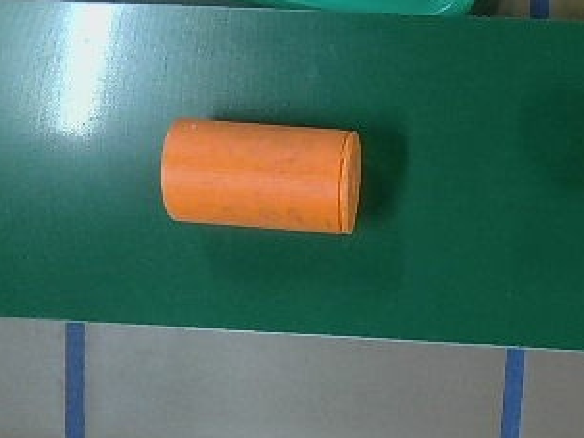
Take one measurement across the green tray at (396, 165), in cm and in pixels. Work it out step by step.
Physical span ≈ 14.5 cm
Edges: (386, 336), (406, 18)
Span in pixels = √((406 − 386)² + (336 − 18)²) = 319 px
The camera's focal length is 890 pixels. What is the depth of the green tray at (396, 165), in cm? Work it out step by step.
Depth = focal length × physical span ÷ span in pixels = 890 × 14.5 ÷ 319 = 40.5 cm
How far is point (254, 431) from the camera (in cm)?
50.2
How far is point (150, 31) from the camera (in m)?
0.410
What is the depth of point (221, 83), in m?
0.412
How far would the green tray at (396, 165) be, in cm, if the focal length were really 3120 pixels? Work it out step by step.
Depth = focal length × physical span ÷ span in pixels = 3120 × 14.5 ÷ 319 = 141.8 cm
